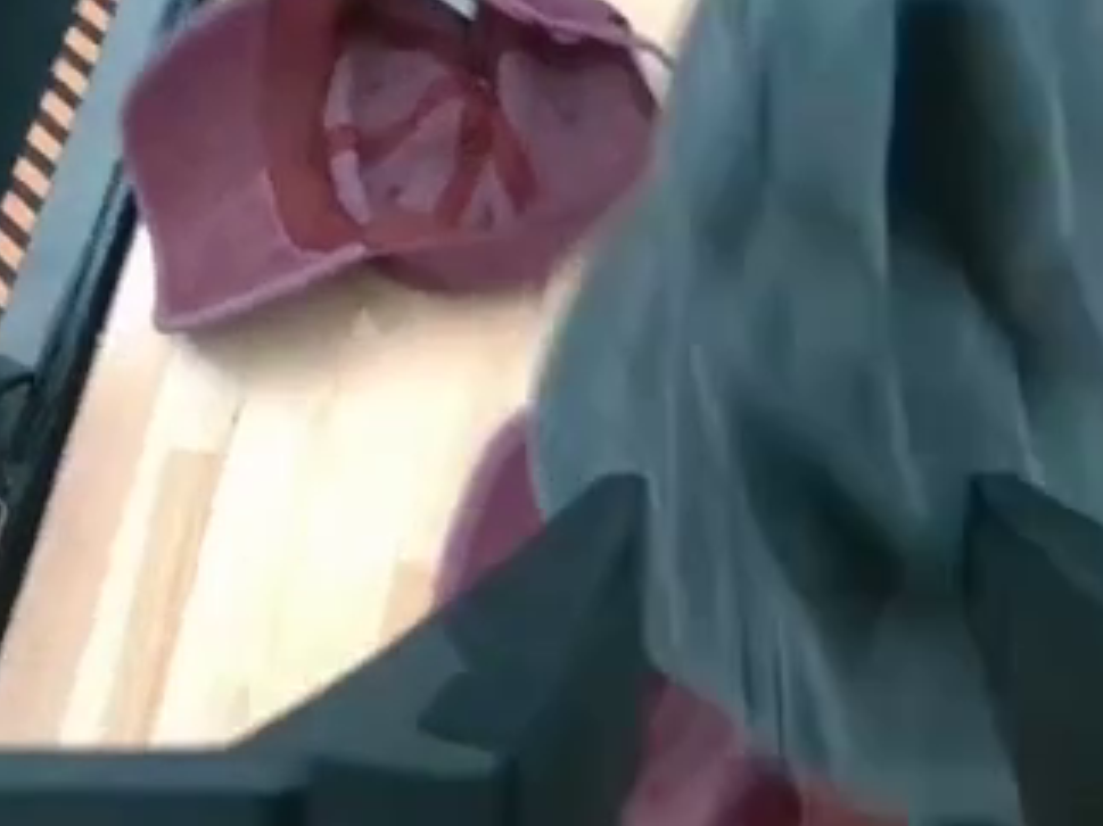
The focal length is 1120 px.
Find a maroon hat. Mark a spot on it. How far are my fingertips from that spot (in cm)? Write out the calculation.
Where the fingertips would meet: pixel (792, 540), depth ≈ 10.9 cm
Maroon hat: pixel (391, 114), depth ≈ 53.8 cm
Ahead = object depth − fingertip depth = 53.8 − 10.9 = 42.9 cm
Right of the fingertips ≈ -15.2 cm
Down from the fingertips ≈ -13.3 cm
Distance = √(ahead² + right² + down²) = √(42.9² + (-15.2)² + (-13.3)²) = 47.4 cm
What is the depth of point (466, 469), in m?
0.469
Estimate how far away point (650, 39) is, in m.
0.529
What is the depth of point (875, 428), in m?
0.119
